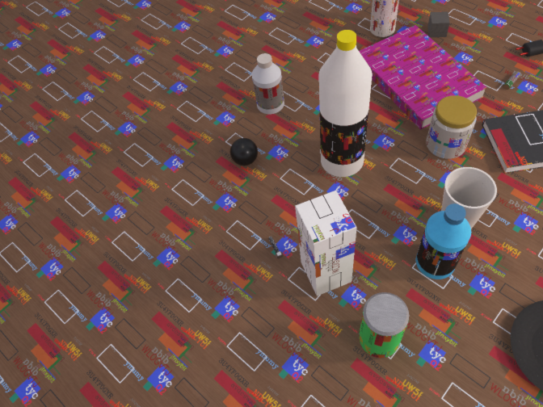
distance from camera to the ball seen at (243, 151)? Tell me briefly. Answer: 39.5 in or so.
Going by depth from the camera, is the bottle seen at (444, 242) the nearer one relative to the cup seen at (469, 191)? Answer: Yep.
Find the distance between the cup seen at (469, 191) and the spot at (232, 134). Tell me briefly. Answer: Just about 19.7 in.
camera to the spot at (343, 27) distance pls
Tell me briefly. Answer: It's roughly 49.3 in from the lens.
Is the spot at (232, 134) less than 30 in away from where the picture was taken? Answer: Nope.
How far away does the spot at (89, 11) sit from the point where this was shot? Tell me briefly. Answer: Estimated at 54.3 in.
Identify the one closer to the camera: the spot at (401, 90) or the spot at (25, 77). Tell me briefly. Answer: The spot at (401, 90) is closer.
